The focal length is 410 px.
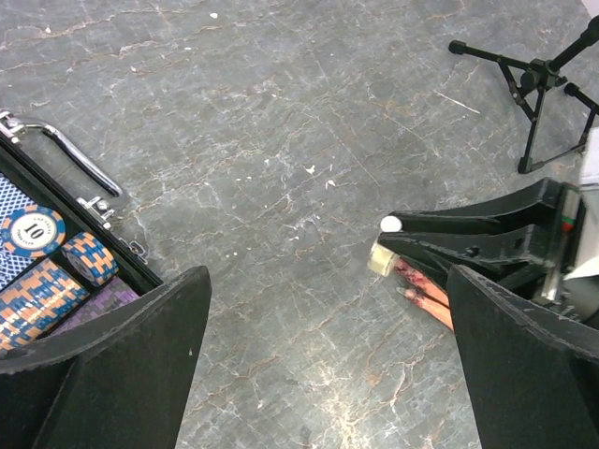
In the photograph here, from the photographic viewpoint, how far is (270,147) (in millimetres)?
418

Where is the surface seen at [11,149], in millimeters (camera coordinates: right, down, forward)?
(-215, -57, 322)

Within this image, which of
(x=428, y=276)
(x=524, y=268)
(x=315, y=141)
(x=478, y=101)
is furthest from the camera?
(x=478, y=101)

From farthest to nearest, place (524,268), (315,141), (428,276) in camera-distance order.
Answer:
(315,141) → (428,276) → (524,268)

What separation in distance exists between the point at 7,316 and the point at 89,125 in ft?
0.59

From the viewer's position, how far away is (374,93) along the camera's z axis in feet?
1.55

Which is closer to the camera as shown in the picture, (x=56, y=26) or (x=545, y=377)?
(x=545, y=377)

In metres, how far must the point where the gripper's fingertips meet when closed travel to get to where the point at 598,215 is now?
0.13

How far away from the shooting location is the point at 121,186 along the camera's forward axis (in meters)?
0.37

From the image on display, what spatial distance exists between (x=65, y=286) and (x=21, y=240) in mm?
53

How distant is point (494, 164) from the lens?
1.606ft

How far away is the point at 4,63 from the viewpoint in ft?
1.24

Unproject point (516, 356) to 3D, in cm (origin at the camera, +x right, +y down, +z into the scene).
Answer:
(5.2, 3.2, 9.2)

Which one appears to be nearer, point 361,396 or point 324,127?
point 361,396

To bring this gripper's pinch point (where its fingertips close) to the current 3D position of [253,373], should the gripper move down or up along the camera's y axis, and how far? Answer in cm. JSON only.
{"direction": "down", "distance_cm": 10.9}

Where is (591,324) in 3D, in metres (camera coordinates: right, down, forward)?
(0.173, 0.059, 0.224)

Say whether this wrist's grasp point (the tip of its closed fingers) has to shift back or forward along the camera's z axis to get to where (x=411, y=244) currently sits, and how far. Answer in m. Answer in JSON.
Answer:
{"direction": "forward", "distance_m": 0.136}

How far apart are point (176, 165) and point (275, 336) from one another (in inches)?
7.18

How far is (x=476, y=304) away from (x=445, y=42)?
51.6 cm

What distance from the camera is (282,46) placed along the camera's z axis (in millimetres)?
460

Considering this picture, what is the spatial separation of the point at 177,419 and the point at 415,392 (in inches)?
12.43

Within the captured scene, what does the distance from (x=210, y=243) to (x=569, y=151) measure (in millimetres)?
462

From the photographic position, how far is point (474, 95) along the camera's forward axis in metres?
0.52

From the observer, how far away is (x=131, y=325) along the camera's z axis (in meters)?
0.10

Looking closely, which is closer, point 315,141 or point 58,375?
point 58,375

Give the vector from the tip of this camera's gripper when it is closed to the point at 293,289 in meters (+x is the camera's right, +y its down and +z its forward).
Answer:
(-0.016, 0.042, 0.231)

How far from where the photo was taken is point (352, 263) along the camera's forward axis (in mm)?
402
